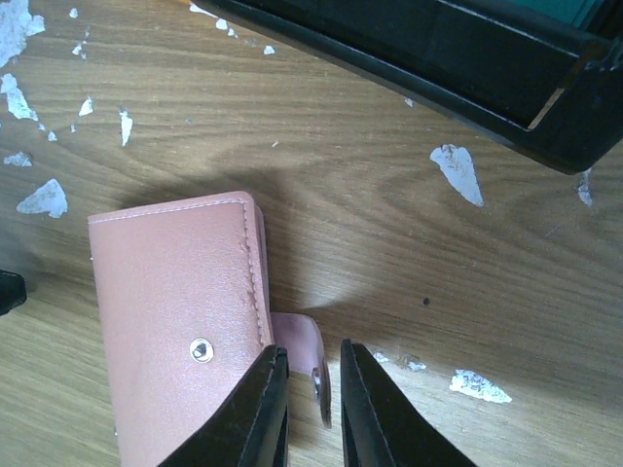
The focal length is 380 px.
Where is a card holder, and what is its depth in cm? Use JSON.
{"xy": [189, 323], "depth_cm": 13.1}
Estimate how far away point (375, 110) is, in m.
0.128
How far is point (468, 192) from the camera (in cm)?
12.0
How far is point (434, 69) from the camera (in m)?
0.088
